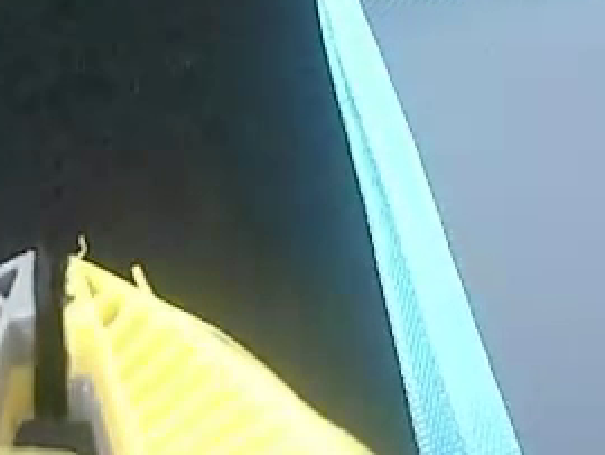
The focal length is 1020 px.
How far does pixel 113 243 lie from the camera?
0.778 ft

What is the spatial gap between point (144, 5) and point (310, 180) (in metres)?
0.08

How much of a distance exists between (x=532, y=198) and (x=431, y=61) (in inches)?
1.89

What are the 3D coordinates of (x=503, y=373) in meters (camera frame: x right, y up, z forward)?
(0.042, -0.031, 0.230)

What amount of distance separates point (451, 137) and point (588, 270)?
4.6 centimetres

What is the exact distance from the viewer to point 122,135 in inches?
10.16

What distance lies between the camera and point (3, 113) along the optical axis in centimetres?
25.9

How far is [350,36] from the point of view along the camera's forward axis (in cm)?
26.0

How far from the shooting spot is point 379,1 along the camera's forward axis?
11.44 inches

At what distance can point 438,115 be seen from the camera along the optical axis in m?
0.27

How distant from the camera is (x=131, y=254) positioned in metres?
0.24

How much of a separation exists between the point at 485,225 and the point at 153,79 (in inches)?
3.70

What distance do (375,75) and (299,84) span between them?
0.114ft

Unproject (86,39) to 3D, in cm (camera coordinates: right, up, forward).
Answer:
(-6.0, 5.3, 28.0)

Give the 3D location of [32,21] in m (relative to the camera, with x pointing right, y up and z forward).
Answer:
(-0.077, 0.059, 0.282)

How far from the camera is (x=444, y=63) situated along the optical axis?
28.2 centimetres

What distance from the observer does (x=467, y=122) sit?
0.27 metres
